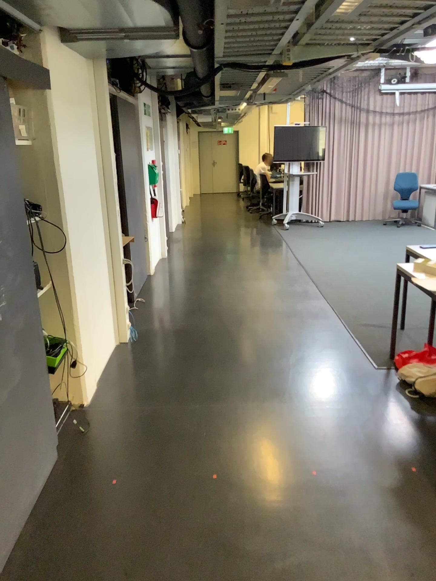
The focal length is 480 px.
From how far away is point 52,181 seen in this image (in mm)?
2650

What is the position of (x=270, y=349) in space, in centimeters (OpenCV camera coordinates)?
(43, 53, 388)

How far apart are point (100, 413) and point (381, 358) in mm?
2117

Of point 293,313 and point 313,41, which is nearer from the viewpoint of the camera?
point 313,41

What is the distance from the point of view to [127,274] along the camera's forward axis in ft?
14.1

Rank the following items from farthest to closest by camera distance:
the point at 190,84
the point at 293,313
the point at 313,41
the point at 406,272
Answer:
the point at 293,313 > the point at 190,84 > the point at 406,272 > the point at 313,41

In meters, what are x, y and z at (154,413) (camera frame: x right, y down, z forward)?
(-0.39, 0.80, 2.98)

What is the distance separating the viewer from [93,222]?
338 centimetres

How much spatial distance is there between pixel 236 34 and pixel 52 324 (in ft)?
6.21

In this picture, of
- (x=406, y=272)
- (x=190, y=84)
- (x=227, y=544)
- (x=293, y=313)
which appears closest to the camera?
(x=227, y=544)

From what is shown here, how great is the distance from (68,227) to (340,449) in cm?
200

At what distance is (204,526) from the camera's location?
2094 mm

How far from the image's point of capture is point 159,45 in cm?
273

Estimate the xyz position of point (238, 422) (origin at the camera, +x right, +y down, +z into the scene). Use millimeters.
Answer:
(127, 820, 2867)

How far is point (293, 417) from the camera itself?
2.89 metres

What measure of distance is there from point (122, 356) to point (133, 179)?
1993 millimetres

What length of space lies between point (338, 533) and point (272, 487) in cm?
38

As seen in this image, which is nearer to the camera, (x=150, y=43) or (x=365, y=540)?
(x=365, y=540)

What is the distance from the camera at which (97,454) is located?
2582 millimetres

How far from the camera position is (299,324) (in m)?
4.37

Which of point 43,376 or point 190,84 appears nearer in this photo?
point 43,376

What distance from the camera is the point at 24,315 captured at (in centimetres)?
217

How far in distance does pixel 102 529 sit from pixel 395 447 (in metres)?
1.55
